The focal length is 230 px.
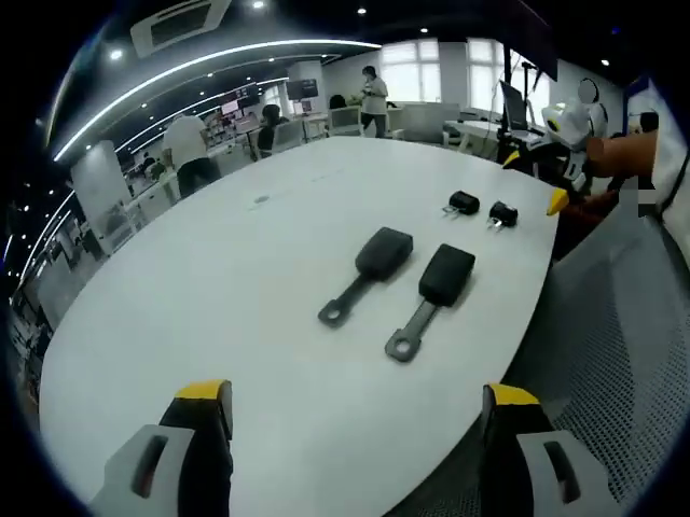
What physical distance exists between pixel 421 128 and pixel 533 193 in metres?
2.077

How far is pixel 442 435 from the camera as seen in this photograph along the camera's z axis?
0.142m

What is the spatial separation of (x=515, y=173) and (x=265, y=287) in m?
0.700

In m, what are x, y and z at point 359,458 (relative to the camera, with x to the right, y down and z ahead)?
(0.003, 0.145, 0.137)

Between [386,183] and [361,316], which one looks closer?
[361,316]

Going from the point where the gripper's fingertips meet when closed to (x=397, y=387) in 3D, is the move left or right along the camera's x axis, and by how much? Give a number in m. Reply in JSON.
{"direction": "right", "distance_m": 0.033}

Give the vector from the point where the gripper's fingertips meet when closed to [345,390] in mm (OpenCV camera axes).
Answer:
(-12, 43, 66)

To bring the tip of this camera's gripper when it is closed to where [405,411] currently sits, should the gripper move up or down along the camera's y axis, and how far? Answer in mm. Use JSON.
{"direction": "down", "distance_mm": 56}

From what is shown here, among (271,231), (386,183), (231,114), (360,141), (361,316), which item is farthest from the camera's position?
(231,114)

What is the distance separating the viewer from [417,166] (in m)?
0.536

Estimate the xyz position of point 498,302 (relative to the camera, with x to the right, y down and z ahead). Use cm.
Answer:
(16.5, 3.2, 22.6)

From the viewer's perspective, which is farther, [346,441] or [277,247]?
[277,247]

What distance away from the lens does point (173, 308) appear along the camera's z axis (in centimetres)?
26.6

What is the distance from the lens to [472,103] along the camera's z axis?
2586mm

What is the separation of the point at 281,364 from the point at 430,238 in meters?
0.255

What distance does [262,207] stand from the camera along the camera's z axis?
453 mm

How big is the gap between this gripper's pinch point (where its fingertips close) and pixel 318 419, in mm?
87

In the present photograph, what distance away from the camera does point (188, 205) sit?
1.948 feet

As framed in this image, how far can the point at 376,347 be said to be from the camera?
210 millimetres

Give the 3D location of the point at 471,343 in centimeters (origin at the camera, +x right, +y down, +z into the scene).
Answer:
(11.5, 6.8, 19.8)

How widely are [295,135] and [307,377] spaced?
211.9 cm

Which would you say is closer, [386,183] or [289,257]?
[289,257]

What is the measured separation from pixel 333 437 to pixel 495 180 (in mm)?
609

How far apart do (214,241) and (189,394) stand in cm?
38.5

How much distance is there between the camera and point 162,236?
0.459 metres

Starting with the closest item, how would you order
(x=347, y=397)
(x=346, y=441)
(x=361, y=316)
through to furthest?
(x=346, y=441), (x=347, y=397), (x=361, y=316)

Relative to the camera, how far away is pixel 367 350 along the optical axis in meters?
0.208
